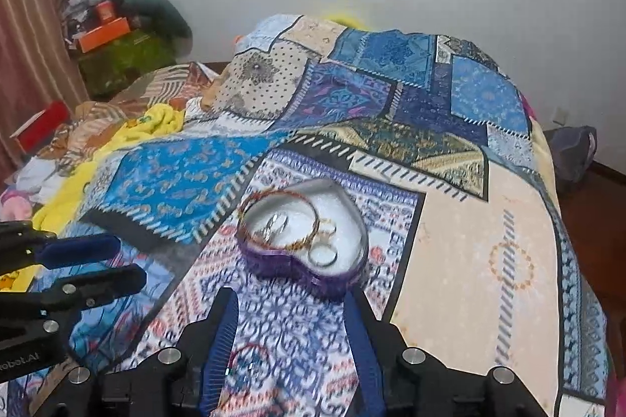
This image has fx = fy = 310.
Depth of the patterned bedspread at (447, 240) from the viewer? I'd say 25.8 centimeters.
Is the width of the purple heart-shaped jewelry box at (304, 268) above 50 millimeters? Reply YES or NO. YES
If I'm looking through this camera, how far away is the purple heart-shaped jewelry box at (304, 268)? Looks like 21.4 centimeters.
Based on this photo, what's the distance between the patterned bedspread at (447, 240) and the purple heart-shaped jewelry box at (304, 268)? Estimated: 14.3 centimeters.
